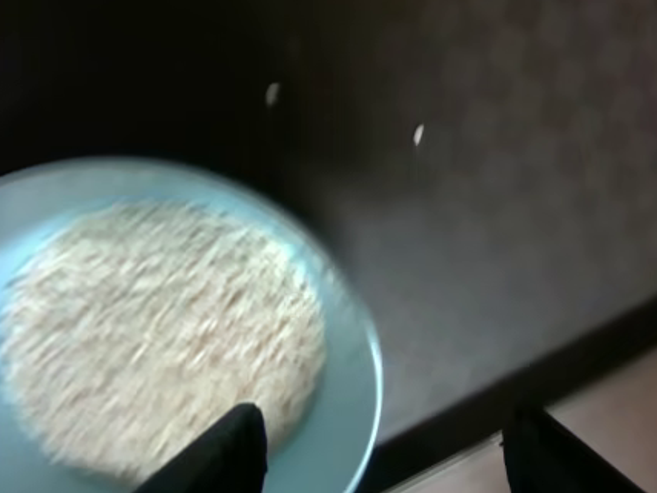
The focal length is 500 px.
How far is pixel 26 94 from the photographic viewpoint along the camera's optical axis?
14.9 cm

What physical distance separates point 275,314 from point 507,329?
85 mm

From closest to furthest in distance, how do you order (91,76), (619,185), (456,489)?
(91,76) → (619,185) → (456,489)

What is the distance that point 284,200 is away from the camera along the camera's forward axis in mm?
162

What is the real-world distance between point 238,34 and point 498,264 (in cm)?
11.3

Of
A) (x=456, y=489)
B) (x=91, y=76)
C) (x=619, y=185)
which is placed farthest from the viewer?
(x=456, y=489)

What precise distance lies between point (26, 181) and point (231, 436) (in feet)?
0.244

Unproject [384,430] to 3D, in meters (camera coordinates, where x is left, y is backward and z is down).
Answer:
(-0.021, -0.184, 0.069)

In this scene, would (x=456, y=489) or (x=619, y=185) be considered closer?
(x=619, y=185)

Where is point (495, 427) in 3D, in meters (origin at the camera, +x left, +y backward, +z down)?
(-0.065, -0.186, 0.070)

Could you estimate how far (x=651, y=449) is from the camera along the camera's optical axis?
0.201 metres

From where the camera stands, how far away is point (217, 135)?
0.510ft

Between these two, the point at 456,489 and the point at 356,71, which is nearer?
the point at 356,71

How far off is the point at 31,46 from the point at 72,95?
0.015 meters

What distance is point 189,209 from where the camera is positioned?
15.7 centimetres

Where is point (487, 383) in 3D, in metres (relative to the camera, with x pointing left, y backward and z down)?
(-0.061, -0.184, 0.052)

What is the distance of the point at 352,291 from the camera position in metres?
0.167

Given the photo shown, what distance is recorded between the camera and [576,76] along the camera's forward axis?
160 millimetres

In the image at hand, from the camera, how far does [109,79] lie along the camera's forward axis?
0.149m

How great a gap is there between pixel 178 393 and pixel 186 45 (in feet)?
0.357

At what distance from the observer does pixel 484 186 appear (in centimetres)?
16.6

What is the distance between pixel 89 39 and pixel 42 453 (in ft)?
0.397
